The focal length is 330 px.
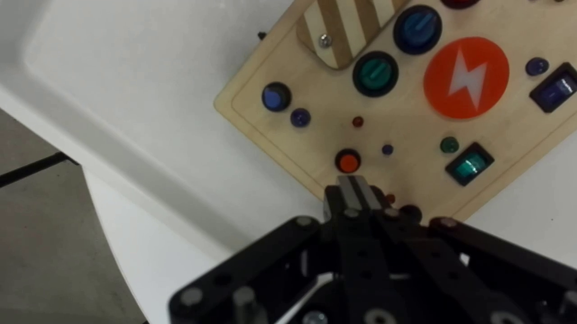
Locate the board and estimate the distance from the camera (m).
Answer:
[405, 110], 0.172 m

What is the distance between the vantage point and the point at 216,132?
217 mm

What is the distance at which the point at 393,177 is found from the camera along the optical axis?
0.598 feet

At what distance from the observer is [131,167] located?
0.705 ft

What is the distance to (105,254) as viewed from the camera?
1176 mm

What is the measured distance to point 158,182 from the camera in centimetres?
22.0

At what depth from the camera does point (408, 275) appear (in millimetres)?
101

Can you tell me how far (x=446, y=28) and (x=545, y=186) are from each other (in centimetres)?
12.5

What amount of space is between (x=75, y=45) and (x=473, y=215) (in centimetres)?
27.6

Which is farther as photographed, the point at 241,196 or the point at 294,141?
the point at 241,196

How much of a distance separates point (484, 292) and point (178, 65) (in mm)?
194

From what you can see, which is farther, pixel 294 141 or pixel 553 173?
pixel 553 173

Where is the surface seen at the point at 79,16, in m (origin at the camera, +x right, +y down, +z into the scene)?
(-0.127, -0.089, 0.201)

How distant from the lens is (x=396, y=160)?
0.18m

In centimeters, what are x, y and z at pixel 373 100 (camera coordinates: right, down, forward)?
(4.4, -3.3, 17.1)

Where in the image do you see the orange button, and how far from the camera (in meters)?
(349,163), 0.177 meters

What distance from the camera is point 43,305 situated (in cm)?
128.6

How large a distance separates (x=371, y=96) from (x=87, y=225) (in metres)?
1.25

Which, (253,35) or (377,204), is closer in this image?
(377,204)
